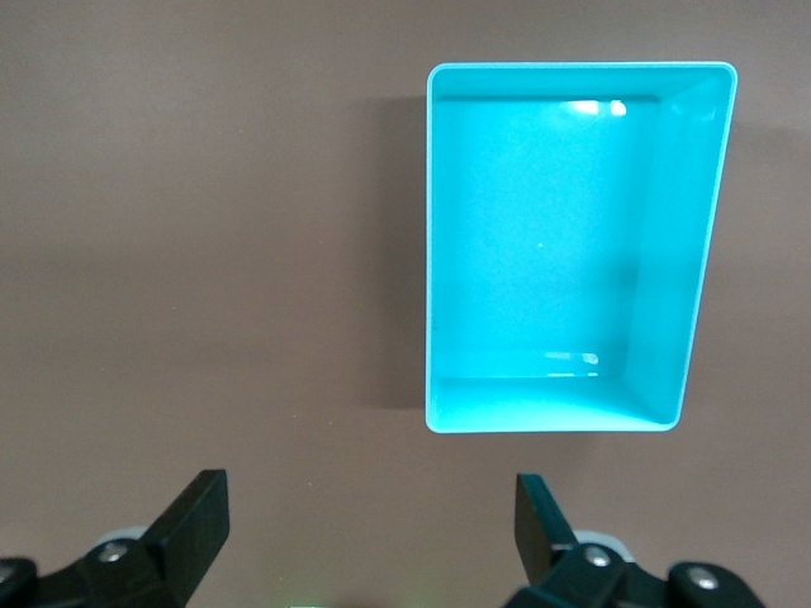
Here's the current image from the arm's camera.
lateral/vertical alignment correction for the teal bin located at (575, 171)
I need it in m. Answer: 0.184 m to the right, then 0.157 m up.
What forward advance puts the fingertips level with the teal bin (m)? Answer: About 0.352 m.
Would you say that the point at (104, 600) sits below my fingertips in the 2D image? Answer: Yes.
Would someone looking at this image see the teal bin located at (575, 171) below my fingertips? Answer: No.
